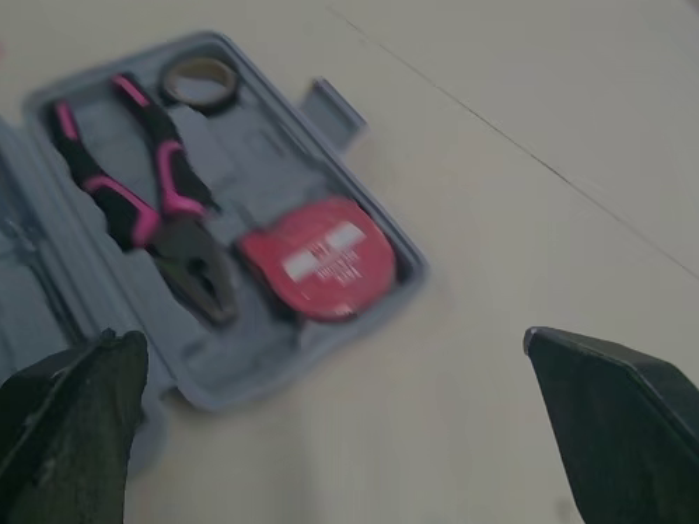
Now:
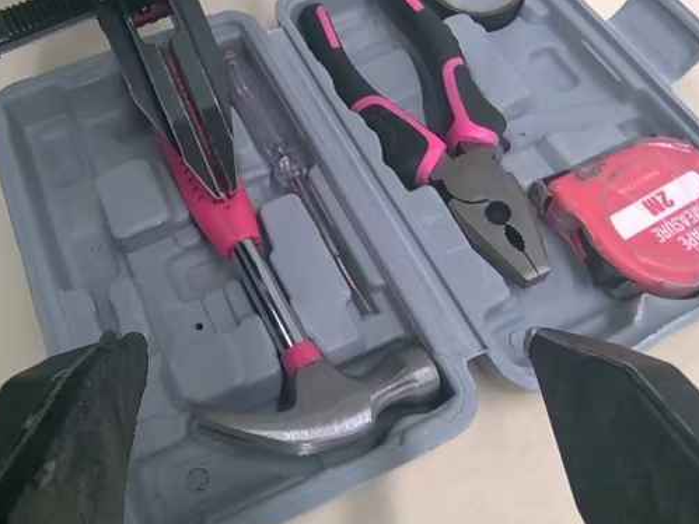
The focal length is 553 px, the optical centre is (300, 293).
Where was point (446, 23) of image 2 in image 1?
[168, 113]
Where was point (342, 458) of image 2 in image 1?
hidden
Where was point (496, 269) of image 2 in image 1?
[192, 314]
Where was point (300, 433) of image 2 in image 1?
hidden
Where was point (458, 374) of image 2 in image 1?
[150, 406]
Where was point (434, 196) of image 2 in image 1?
[146, 258]
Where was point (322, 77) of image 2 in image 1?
[58, 165]
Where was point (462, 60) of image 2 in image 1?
[178, 143]
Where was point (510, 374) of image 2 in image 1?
[197, 399]
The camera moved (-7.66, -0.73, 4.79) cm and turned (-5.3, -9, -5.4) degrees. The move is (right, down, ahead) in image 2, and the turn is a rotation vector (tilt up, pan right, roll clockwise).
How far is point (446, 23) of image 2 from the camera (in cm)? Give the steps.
Match in image 1: (168, 113)
Lens distortion: small
Without the rotation = (168, 113) rotated by (5.3, 9, 5.4) degrees = (274, 51)
Shift in x = 274 - 446 = -172 px
Pixels from centre = 274 - 300 = -26 px
Depth = (focal length * move right - pixels from centre * move ahead) / shift = (553 * (-7.66) - (-26) * 4.79) / (-172) = (-4235.98 - (-124.54)) / (-172) = -4111.44 / (-172) = 23.9 cm
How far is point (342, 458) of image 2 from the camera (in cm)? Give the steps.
Match in image 1: hidden, so can't triangulate
Depth by eye ~ 17.3 cm
